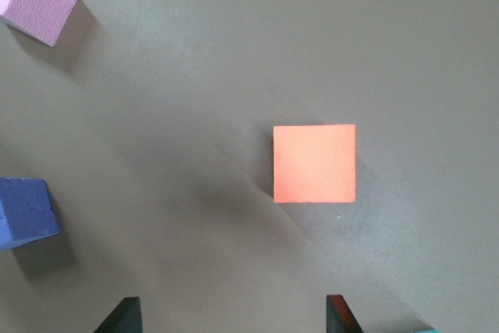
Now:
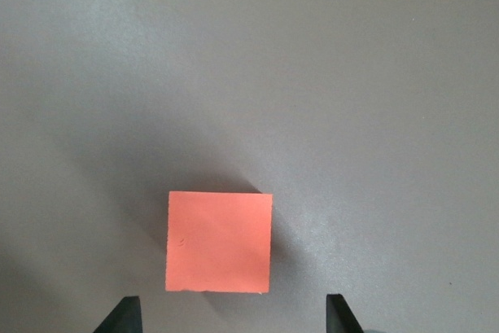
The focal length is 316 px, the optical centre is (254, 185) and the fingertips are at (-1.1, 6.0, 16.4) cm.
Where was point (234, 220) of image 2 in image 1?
[325, 146]
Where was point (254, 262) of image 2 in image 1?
[342, 178]
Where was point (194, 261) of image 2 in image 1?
[295, 179]
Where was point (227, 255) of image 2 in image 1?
[321, 173]
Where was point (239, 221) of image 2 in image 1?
[329, 147]
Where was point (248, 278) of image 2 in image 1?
[338, 190]
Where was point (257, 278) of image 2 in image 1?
[345, 190]
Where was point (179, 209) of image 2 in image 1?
[281, 139]
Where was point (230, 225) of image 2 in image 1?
[322, 149]
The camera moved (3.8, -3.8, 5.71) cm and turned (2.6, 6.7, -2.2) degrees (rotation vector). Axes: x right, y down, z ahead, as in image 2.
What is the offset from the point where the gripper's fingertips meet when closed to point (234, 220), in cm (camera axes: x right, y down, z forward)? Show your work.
Match in image 1: (325, 146)
Lens distortion: small
Without the rotation = (325, 146) rotated by (-2.6, -6.7, 2.2) degrees = (288, 163)
Parallax in y = 163 - 220 = -57 px
Pixels from centre = 163 - 185 = -22 px
Depth = (focal length * move down - pixels from centre * move ahead) / parallax = (316 * (-3.8) - (-22) * 5.71) / (-57) = (-1200.8 - (-125.62)) / (-57) = -1075.18 / (-57) = 18.9 cm
Right of the camera = (x - centre x) * depth / focal length = (234 - 254) * 18.9 / 316 = -1.2 cm
Down from the camera = (y - centre y) * depth / focal length = (220 - 185) * 18.9 / 316 = 2.1 cm
From the fingertips = (right, down, depth) - fingertips = (-1.2, 2.1, 18.9) - (-1.1, 6.0, 16.4) = (-0.1, -3.9, 2.5) cm
Between the fingers? no
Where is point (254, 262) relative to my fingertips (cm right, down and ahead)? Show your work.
Match in image 1: (342, 178)
Lens distortion: small
Without the rotation = (342, 178) rotated by (-2.6, -6.7, 2.2) degrees = (303, 195)
Parallax in y = 195 - 262 = -67 px
Pixels from centre = 195 - 185 = 10 px
Depth = (focal length * move down - pixels from centre * move ahead) / parallax = (316 * (-3.8) - 10 * 5.71) / (-67) = (-1200.8 - 57.1) / (-67) = -1257.9 / (-67) = 18.8 cm
Right of the camera = (x - centre x) * depth / focal length = (254 - 254) * 18.8 / 316 = 0.0 cm
Down from the camera = (y - centre y) * depth / focal length = (262 - 185) * 18.8 / 316 = 4.6 cm
From the fingertips = (right, down, depth) - fingertips = (0.0, 4.6, 18.8) - (-1.1, 6.0, 16.4) = (1.1, -1.4, 2.4) cm
Between the fingers? no
